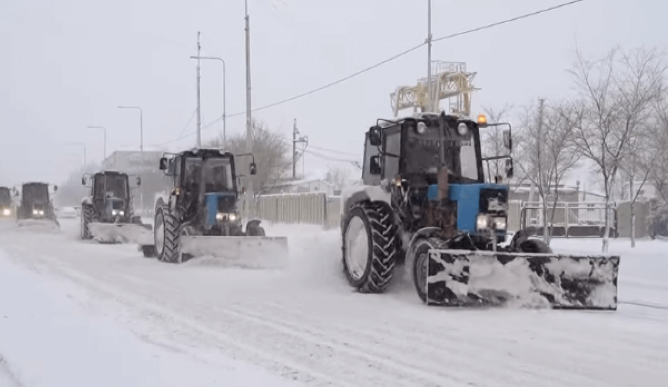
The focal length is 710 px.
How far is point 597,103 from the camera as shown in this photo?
17.0 meters

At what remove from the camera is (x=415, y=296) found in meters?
8.89

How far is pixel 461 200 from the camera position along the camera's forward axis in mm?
8460

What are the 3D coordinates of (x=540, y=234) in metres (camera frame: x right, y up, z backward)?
(7.40, -1.47, -25.66)

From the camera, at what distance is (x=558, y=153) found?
19.2 m

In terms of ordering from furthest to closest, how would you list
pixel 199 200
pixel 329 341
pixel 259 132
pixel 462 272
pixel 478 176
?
pixel 259 132, pixel 199 200, pixel 478 176, pixel 462 272, pixel 329 341

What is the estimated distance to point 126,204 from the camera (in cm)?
2380

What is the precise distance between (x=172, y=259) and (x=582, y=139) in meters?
10.3

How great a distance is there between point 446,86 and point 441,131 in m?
19.4

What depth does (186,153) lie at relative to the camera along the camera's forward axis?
49.2ft

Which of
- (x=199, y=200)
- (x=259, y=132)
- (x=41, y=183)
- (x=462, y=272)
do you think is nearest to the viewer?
(x=462, y=272)

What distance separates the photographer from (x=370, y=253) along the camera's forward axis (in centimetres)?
906

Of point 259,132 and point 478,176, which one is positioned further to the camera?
point 259,132

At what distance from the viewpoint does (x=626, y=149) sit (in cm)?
1842

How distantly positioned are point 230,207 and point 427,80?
823cm

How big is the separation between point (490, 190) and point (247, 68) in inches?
734

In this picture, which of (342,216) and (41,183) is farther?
(41,183)

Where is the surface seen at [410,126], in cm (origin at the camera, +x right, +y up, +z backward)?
(101, 89, -949)

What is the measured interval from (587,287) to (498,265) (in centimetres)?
110

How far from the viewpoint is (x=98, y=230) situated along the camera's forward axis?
2123 centimetres

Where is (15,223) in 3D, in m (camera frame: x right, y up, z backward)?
(-12.05, -1.13, -27.06)

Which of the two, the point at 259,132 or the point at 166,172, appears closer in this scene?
the point at 166,172

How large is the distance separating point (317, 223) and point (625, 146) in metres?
17.9
